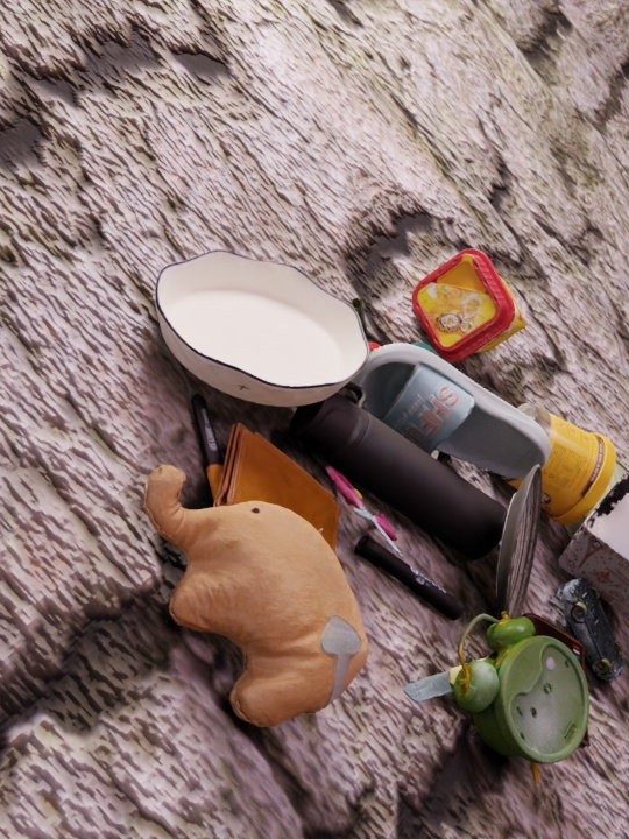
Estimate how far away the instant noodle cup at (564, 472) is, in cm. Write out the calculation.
Edge pixels: (540, 407), (568, 525)
Physical span parallel to the image plane ≈ 14.5 cm
Span in the image = √((568 − 540)² + (525 − 407)²) = 121 px
Focal length ≈ 1070 px
Distance from the camera = focal length × physical span ÷ span in the image = 1070 × 14.5 ÷ 121 = 128.2 cm
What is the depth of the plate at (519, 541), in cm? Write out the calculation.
Edge pixels: (533, 467), (505, 614)
Physical span parallel to the image plane ≈ 15.6 cm
Span in the image = √((533 − 505)² + (614 − 467)²) = 150 px
Distance from the camera = focal length × physical span ÷ span in the image = 1070 × 15.6 ÷ 150 = 111.3 cm
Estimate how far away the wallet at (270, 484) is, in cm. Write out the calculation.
Edge pixels: (224, 462), (338, 505)
Physical span parallel to the image plane ≈ 10.8 cm
Span in the image = √((338 − 224)² + (505 − 462)²) = 122 px
Distance from the camera = focal length × physical span ÷ span in the image = 1070 × 10.8 ÷ 122 = 94.7 cm
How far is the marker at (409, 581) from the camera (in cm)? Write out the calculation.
Edge pixels: (357, 541), (461, 614)
Physical span parallel to the image plane ≈ 12.3 cm
Span in the image = √((461 − 357)² + (614 − 541)²) = 127 px
Distance from the camera = focal length × physical span ÷ span in the image = 1070 × 12.3 ÷ 127 = 103.6 cm
